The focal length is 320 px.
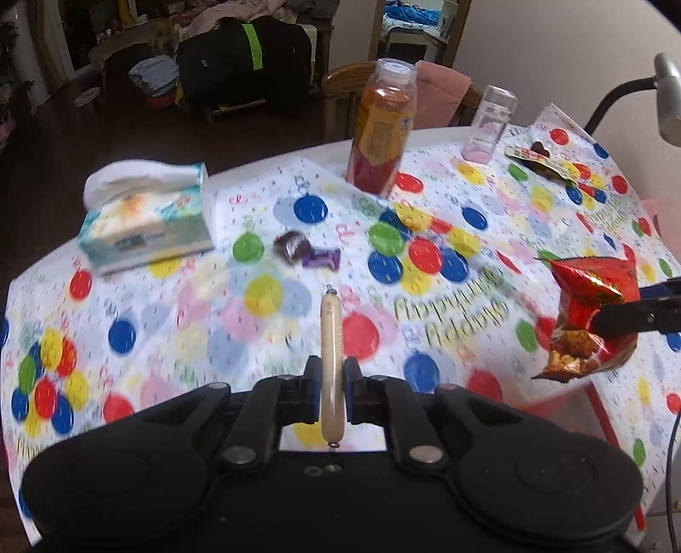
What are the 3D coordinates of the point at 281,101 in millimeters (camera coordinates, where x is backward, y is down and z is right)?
(-1555, -1062, -301)

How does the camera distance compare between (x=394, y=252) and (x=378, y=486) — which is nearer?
(x=378, y=486)

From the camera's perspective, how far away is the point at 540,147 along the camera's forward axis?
1.756 ft

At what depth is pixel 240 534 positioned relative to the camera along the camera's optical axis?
39mm

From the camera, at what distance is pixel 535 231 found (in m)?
0.423

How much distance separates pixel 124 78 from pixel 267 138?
2002 mm

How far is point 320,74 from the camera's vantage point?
1643 millimetres

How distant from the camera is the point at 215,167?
55.27 inches

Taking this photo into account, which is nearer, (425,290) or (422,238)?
(425,290)

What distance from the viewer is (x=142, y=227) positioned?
282 mm

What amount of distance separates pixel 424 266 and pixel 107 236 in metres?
0.364

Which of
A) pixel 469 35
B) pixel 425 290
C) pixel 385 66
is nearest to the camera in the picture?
pixel 385 66

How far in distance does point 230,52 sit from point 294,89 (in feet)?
1.419

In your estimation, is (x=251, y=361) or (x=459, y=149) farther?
(x=459, y=149)

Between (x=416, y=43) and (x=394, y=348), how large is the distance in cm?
345.5

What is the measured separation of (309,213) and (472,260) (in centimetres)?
21.4

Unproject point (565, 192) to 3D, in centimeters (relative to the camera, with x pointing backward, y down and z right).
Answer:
(-48.3, -19.1, 45.8)

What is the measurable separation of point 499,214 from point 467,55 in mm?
853

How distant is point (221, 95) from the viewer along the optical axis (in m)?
1.400

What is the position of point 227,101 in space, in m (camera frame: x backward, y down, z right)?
(-1.492, -1.059, -0.600)

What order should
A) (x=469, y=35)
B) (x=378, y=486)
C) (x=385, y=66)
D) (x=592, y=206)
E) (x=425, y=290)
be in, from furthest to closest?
(x=469, y=35) > (x=592, y=206) > (x=425, y=290) > (x=385, y=66) > (x=378, y=486)

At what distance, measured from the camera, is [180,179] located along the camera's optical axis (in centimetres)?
28.7

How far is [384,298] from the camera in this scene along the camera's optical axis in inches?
13.41
